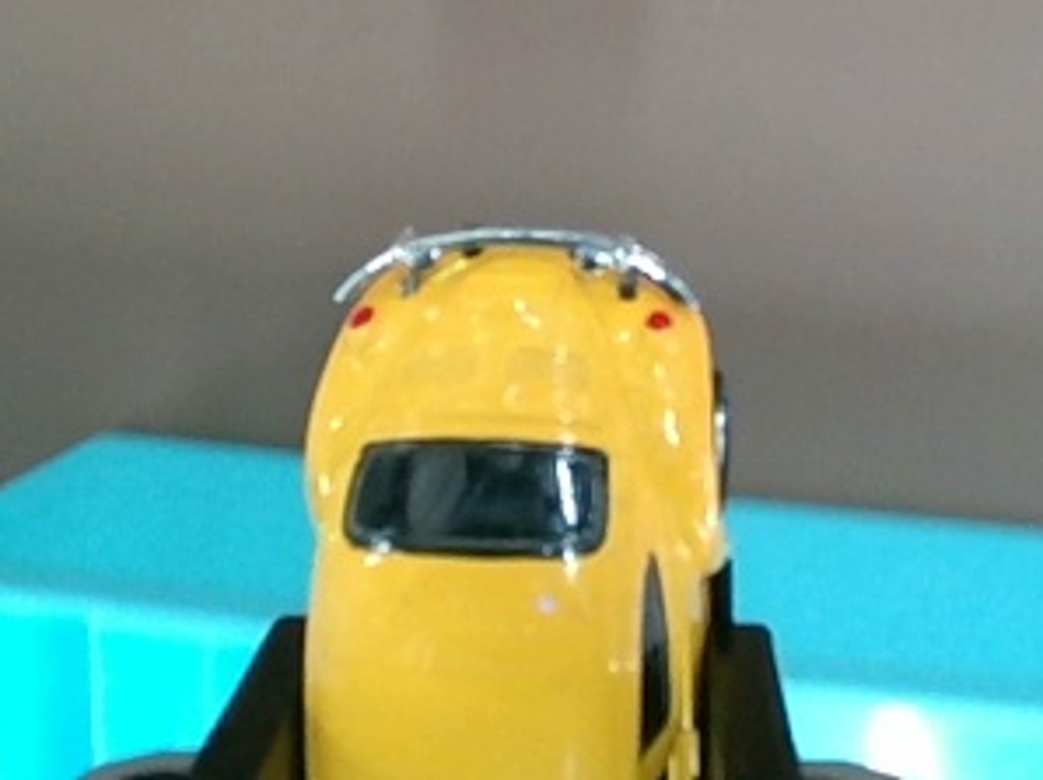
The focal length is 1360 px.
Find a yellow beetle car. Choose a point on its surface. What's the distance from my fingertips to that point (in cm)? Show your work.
Where the fingertips would meet: pixel (528, 701), depth: about 16.4 cm
Yellow beetle car: pixel (519, 414), depth: about 13.3 cm
Forward = object depth - fingertip depth = 13.3 - 16.4 = -3.1 cm
Right of the fingertips: about 0.1 cm
Down from the fingertips: about -4.0 cm
Distance = sqrt(forward^2 + right^2 + down^2) = sqrt((-3.1)^2 + 0.1^2 + (-4.0)^2) = 5.1 cm
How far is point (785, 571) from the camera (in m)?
0.307
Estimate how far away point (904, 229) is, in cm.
33.2
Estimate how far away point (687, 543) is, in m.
0.140
